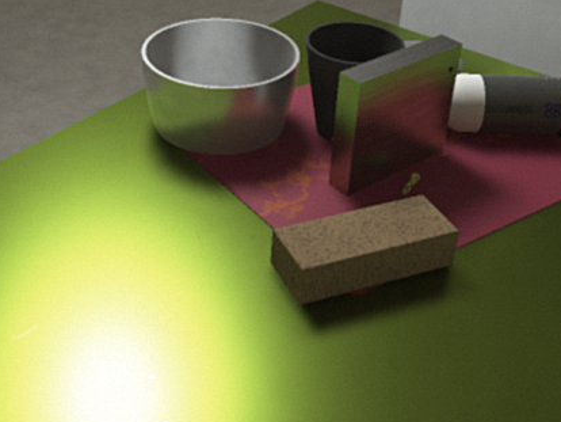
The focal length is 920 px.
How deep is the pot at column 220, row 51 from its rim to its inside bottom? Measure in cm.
7
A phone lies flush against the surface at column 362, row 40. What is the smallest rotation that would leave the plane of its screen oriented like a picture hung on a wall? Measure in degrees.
9
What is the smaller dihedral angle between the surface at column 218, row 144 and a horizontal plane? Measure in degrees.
77
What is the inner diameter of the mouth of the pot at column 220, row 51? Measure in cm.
14
